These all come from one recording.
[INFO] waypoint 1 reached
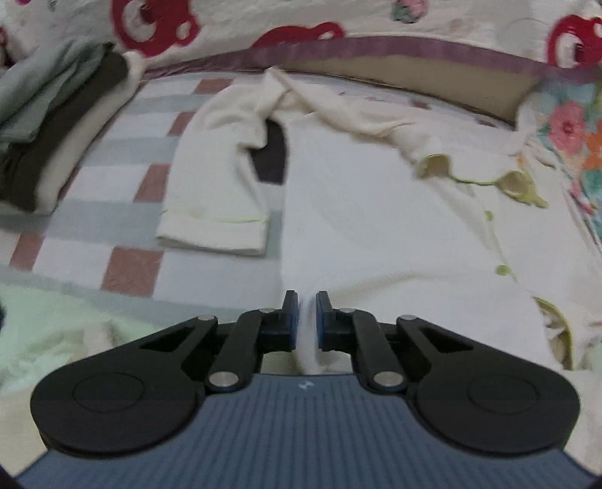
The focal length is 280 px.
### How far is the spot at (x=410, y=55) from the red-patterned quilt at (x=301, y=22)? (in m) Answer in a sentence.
The distance separating the spot at (x=410, y=55) and the red-patterned quilt at (x=301, y=22) is roughly 0.235 m.

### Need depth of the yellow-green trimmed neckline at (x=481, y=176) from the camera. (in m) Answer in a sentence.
The camera depth at the yellow-green trimmed neckline at (x=481, y=176) is 0.386 m.

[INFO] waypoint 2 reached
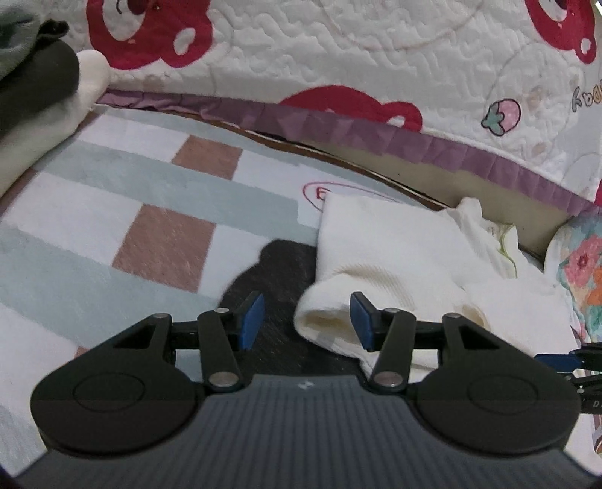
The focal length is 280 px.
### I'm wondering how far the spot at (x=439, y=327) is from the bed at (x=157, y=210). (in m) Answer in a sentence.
A string stretched from the bed at (x=157, y=210) to the spot at (x=439, y=327) would measure 0.221 m.

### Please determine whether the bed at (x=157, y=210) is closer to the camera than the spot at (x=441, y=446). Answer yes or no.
No.

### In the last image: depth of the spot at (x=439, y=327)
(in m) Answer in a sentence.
Seen from the camera, the spot at (x=439, y=327) lies at a depth of 0.091 m.

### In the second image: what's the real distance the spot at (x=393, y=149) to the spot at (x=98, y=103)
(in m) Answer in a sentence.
The vector from the spot at (x=393, y=149) to the spot at (x=98, y=103) has a length of 0.430 m.

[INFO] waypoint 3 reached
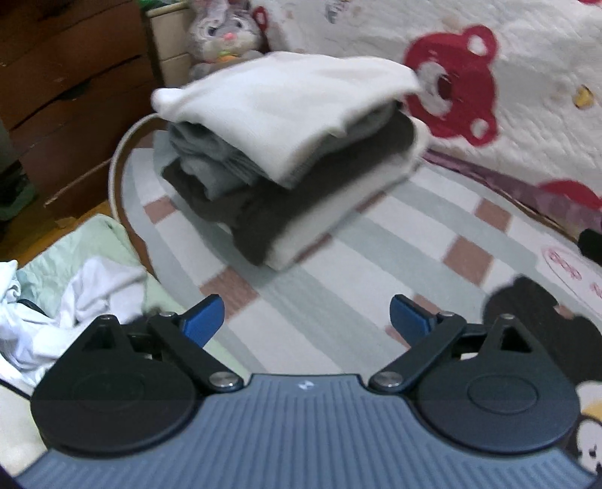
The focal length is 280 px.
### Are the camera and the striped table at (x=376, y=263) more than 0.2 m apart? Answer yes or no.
Yes.

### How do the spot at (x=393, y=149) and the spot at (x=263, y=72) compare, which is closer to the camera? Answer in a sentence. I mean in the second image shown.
Between the spot at (x=393, y=149) and the spot at (x=263, y=72), the lens is nearest to the spot at (x=263, y=72).

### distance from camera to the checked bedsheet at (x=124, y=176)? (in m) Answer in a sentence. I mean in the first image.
The checked bedsheet at (x=124, y=176) lies at roughly 0.330 m from the camera.

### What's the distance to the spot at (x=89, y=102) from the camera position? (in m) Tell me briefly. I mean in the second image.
The spot at (x=89, y=102) is at a depth of 0.230 m.

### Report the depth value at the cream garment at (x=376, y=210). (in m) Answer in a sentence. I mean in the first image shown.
From the lens, the cream garment at (x=376, y=210) is about 0.330 m away.

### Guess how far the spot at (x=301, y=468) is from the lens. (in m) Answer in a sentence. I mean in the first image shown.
In camera coordinates, the spot at (x=301, y=468) has a depth of 0.035 m.

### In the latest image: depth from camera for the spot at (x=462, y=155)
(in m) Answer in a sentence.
The distance from the camera to the spot at (x=462, y=155) is 0.480 m.

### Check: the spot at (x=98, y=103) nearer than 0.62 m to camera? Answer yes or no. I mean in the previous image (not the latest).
Yes.

